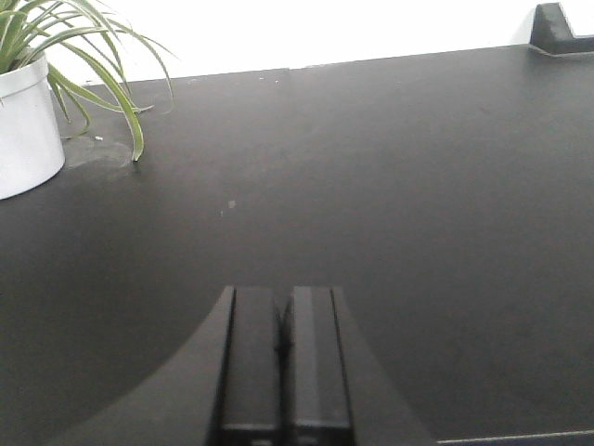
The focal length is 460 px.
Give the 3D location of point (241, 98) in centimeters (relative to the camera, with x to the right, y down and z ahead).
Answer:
(-7.3, -16.7, 74.2)

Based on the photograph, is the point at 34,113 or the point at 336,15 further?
the point at 336,15

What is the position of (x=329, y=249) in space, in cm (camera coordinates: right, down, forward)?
(3.4, 3.9, 37.6)

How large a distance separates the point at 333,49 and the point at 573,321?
25.96 inches

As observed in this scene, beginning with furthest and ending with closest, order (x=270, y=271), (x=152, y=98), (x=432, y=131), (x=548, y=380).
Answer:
(x=152, y=98), (x=432, y=131), (x=270, y=271), (x=548, y=380)

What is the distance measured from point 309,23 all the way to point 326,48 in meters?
0.05

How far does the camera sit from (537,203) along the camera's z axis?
1.327 feet

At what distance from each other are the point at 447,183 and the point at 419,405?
25.3 centimetres

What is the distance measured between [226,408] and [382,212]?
1.153ft

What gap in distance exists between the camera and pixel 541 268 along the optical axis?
0.33m

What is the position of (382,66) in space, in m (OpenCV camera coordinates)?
(0.173, -0.244, 0.833)

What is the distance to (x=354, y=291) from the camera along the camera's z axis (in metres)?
0.33

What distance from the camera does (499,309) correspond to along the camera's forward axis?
0.30 m

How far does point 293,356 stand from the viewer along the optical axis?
0.09m

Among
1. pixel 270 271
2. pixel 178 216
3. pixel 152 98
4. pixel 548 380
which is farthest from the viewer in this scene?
pixel 152 98

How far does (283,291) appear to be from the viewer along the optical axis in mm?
337

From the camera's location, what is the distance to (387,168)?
1.602ft

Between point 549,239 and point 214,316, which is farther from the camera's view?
point 549,239

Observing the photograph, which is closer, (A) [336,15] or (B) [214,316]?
(B) [214,316]

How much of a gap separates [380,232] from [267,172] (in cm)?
16.5

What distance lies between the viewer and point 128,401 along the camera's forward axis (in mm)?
76

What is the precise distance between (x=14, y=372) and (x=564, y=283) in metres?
0.37

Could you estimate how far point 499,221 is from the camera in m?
0.39
